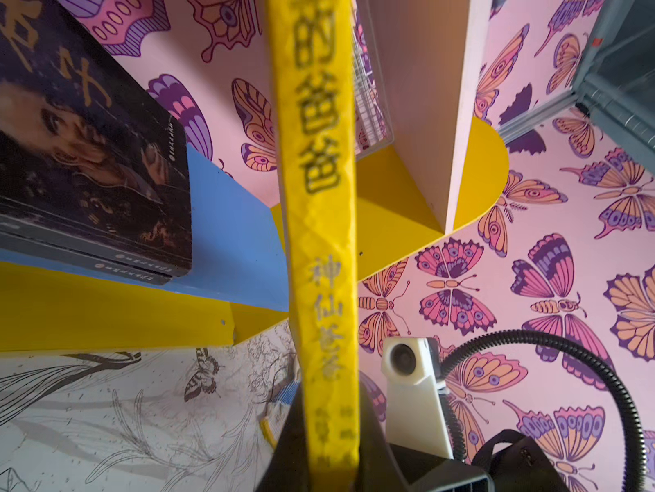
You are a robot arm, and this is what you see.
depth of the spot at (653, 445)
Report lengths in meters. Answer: 0.502 meters.
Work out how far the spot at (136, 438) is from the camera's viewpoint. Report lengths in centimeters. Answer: 29.2 centimeters.
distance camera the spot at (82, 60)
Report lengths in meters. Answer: 0.186 meters.
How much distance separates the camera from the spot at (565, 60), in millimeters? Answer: 646 millimeters.
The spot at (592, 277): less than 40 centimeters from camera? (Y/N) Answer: N.
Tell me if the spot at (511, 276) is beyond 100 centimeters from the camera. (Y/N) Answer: N.
